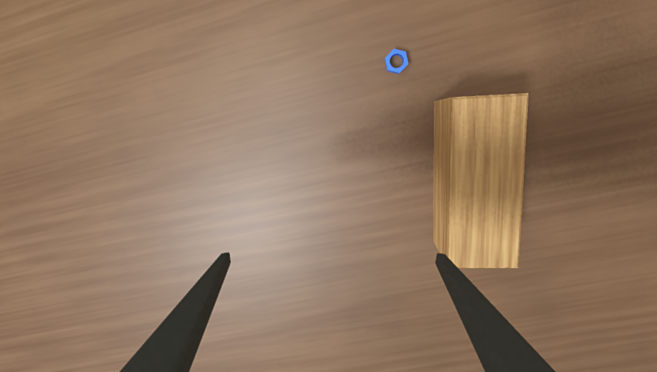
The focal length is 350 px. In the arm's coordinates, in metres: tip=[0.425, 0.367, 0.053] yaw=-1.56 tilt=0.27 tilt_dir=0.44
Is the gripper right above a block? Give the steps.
Block: at (479, 178)
Where the gripper would land: (346, 202)
Gap right in the picture ~ 0.072 m
Gap up in the picture ~ 0.026 m
Picture right, in the arm's axes = (cos(yaw), sin(yaw)) = (cos(-1.56), sin(-1.56)) = (0.011, -1.000)
Picture up, in the arm's axes = (-sin(yaw), cos(yaw)) = (1.000, 0.011)
Move = gap right * picture right + gap up * picture up = 0.072 * (0.011, -1.000) + 0.026 * (1.000, 0.011) = (0.027, -0.072) m
Goal = tip + move = (0.425, 0.367) + (0.027, -0.072) = (0.452, 0.295) m
Length of the move = sqrt(0.027**2 + (-0.072)**2) = 0.077 m
Lined up (within 0.02 m)? 0.077 >= 0.02, so no
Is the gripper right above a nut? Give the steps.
Nut: at (396, 53)
Where the gripper would land: (346, 202)
Gap right in the picture ~ 0.030 m
Gap up in the picture ~ 0.096 m
Picture right, in the arm's axes = (cos(yaw), sin(yaw)) = (cos(-1.56), sin(-1.56)) = (0.011, -1.000)
Picture up, in the arm's axes = (-sin(yaw), cos(yaw)) = (1.000, 0.011)
Move = gap right * picture right + gap up * picture up = 0.030 * (0.011, -1.000) + 0.096 * (1.000, 0.011) = (0.096, -0.029) m
Goal = tip + move = (0.425, 0.367) + (0.096, -0.029) = (0.521, 0.338) m
Length of the move = sqrt(0.096**2 + (-0.029)**2) = 0.100 m
Lined up (within 0.02 m)? 0.100 >= 0.02, so no
